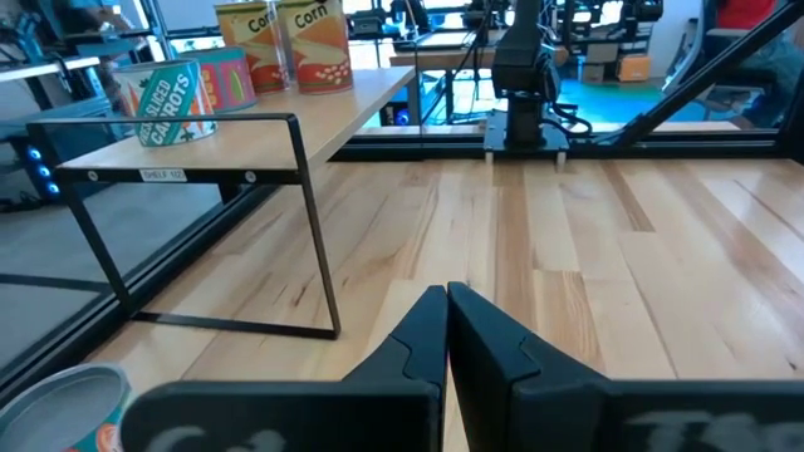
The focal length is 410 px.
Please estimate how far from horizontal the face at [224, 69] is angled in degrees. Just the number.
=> 85
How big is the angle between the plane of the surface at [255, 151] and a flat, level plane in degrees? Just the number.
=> 2
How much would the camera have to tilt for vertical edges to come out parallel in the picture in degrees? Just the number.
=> 31
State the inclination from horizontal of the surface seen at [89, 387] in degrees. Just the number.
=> 19
